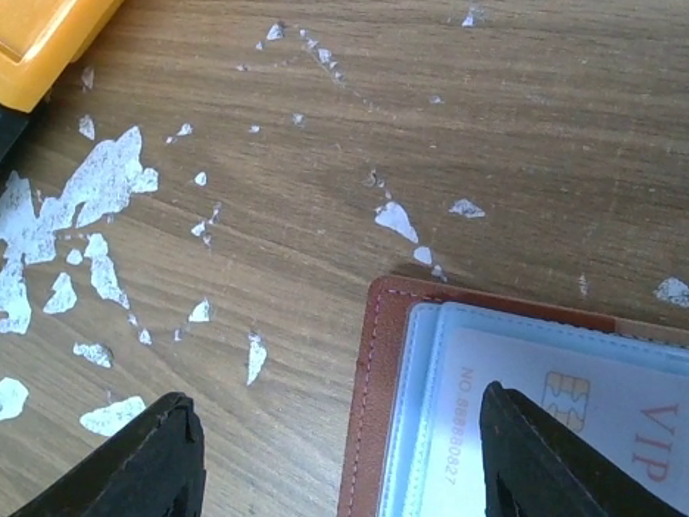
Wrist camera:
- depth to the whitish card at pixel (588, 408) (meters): 0.121
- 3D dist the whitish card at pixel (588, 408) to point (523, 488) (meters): 0.046
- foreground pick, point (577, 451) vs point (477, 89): point (577, 451)
